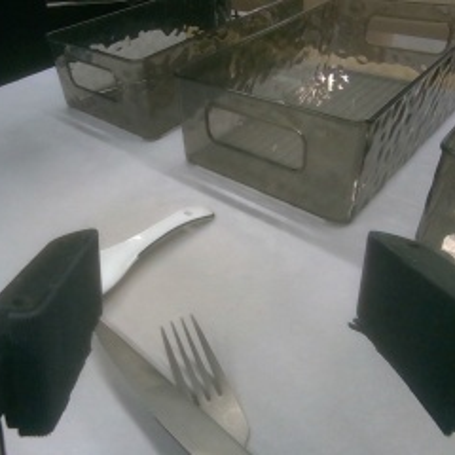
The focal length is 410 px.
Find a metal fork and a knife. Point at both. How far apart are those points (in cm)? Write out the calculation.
Metal fork: pixel (203, 383), depth ≈ 20.1 cm
Knife: pixel (188, 423), depth ≈ 17.3 cm
Difference across the image ≈ 1.0 cm
Depth difference = 20.1 − 17.3 = 2.8 cm
Straight-line distance = √(difference across the image² + depth difference²) = √(1.0² + 2.8²) = 3.0 cm
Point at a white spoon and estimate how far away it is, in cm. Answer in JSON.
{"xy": [118, 256], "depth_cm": 27.1}
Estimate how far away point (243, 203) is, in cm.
30.5
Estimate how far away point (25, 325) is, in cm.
6.6
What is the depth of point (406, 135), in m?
0.29
